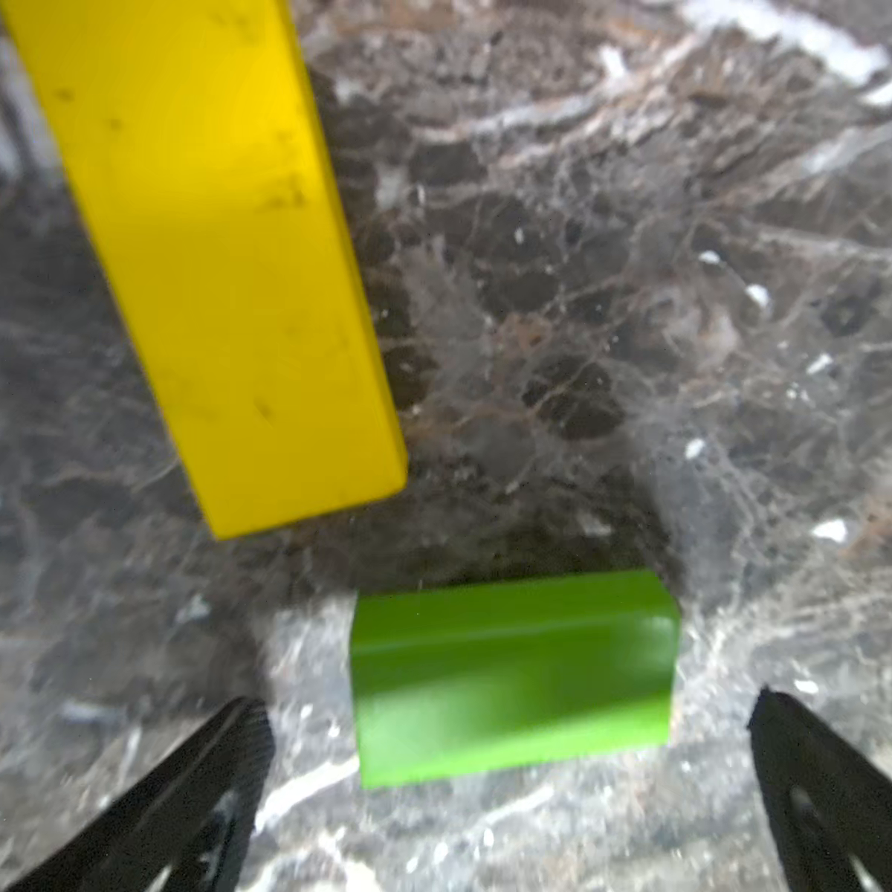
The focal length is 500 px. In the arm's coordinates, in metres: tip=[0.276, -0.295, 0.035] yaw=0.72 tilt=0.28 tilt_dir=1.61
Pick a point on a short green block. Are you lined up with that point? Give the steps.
Short green block: pixel (513, 678)
Spot straight below the gripper: (504, 716)
Error right in the picture ≈ 0.000 m
Error up in the picture ≈ 0.015 m
Picture right, in the arm's axes = (cos(yaw), sin(yaw)) = (cos(0.72), sin(0.72)) = (0.752, 0.659)
Picture up, in the arm's axes = (-sin(yaw), cos(yaw)) = (-0.659, 0.752)
Move = error right * picture right + error up * picture up = 0.000 * (0.752, 0.659) + 0.015 * (-0.659, 0.752) = (-0.010, 0.011) m
Goal = tip + move = (0.276, -0.295) + (-0.010, 0.011) = (0.266, -0.284) m
Distance to move = sqrt((-0.010)^2 + 0.011^2) = 0.015 m
Lined up (within 0.02 m)? 0.015 < 0.02, so yes
